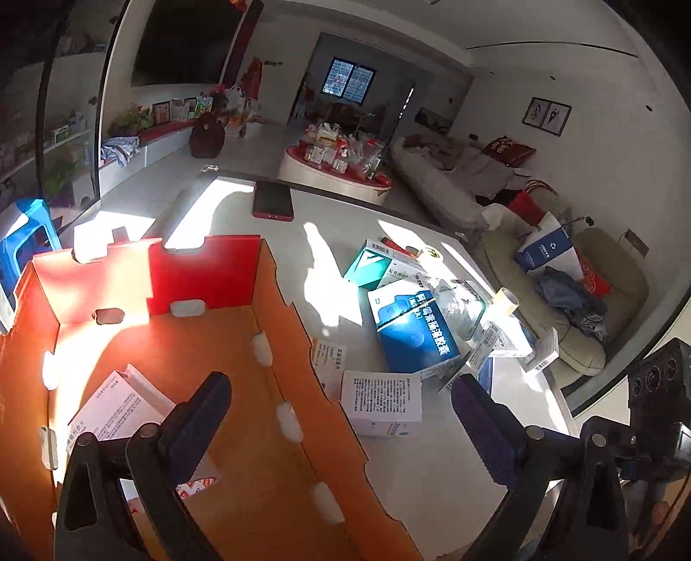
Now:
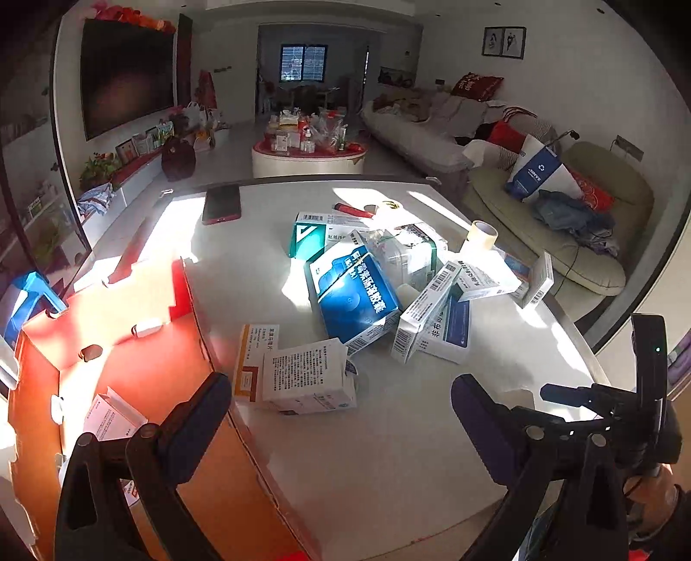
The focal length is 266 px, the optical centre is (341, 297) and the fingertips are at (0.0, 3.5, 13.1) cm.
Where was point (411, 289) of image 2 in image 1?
[459, 338]
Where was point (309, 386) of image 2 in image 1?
[391, 412]
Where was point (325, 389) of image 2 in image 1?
[406, 418]
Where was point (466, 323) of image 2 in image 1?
[490, 376]
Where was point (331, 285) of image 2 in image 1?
[393, 319]
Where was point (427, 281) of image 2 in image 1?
[469, 334]
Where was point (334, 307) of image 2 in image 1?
[397, 340]
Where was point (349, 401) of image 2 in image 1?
[411, 431]
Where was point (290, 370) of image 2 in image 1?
[372, 393]
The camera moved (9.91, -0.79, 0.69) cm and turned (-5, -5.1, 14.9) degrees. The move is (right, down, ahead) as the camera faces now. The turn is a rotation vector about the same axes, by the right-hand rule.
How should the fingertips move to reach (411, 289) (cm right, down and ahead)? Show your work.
In image 1: (459, 338)
Lens distortion: too large to triangulate
Estimated depth ≈ 27.7 cm
Right of the camera ≈ 7.5 cm
Down from the camera ≈ -0.8 cm
Offset = (right, down, depth) - fingertips = (7.5, -0.8, 27.7) - (0.0, 3.5, 13.1) = (7.5, -4.3, 14.6) cm
If I closed now, would that point be between the fingertips? no
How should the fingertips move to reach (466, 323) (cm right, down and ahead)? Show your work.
In image 1: (490, 376)
Lens distortion: too large to triangulate
Estimated depth ≈ 28.6 cm
Right of the camera ≈ 14.6 cm
Down from the camera ≈ 3.0 cm
Offset = (right, down, depth) - fingertips = (14.6, 3.0, 28.6) - (0.0, 3.5, 13.1) = (14.6, -0.5, 15.5) cm
If I closed now, would that point be between the fingertips? no
